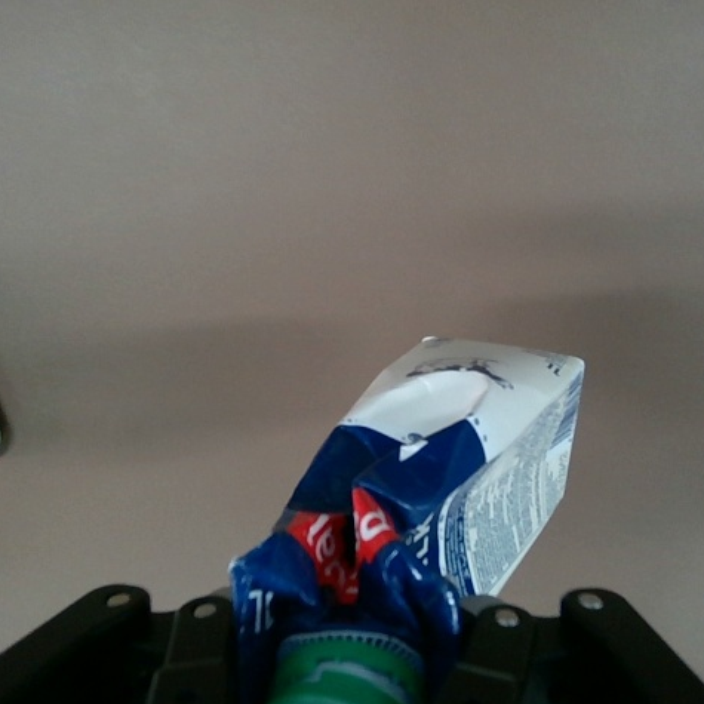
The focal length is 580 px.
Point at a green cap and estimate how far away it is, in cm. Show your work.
Position in the image: (332, 670)
Edges: (276, 670), (421, 670)
Size in the image = 421 - 276 = 145 px
Physical size ≈ 2.4 cm
Distance = focal length · physical size / size in the image = 580 · 2.4 / 145 = 9.6 cm
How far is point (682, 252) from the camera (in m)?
0.457
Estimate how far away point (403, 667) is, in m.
0.093
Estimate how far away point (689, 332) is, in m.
0.482
